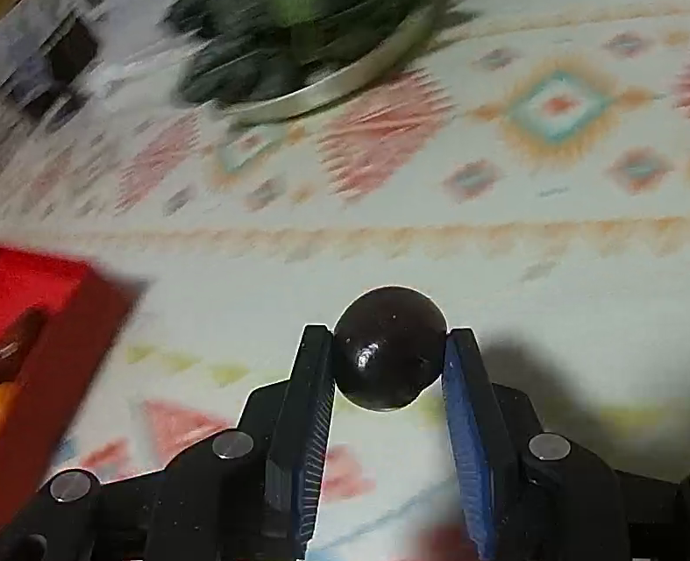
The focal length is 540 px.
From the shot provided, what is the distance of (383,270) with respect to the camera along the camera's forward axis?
0.700 feet

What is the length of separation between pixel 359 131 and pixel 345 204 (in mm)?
53

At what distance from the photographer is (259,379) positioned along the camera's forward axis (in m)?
0.21

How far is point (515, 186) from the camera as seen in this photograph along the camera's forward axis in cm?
20.7

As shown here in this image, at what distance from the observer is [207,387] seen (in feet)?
0.72

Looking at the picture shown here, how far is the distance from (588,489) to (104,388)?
237 millimetres

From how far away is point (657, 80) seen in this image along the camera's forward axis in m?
0.20

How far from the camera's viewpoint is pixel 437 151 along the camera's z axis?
23.9 cm

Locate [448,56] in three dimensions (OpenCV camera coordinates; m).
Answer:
(0.058, -0.125, 0.280)

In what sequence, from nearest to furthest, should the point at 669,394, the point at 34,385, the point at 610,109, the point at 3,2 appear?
1. the point at 669,394
2. the point at 610,109
3. the point at 34,385
4. the point at 3,2

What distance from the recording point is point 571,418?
0.15 metres

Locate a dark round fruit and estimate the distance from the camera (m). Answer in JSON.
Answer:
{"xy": [388, 343], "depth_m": 0.117}

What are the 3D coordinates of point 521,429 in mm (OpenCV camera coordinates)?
(30, 26, 87)

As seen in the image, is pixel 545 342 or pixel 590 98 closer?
pixel 545 342

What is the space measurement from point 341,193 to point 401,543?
16.0cm

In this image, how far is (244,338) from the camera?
22.5 cm

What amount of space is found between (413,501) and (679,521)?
99 mm

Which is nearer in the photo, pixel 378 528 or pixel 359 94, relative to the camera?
pixel 378 528
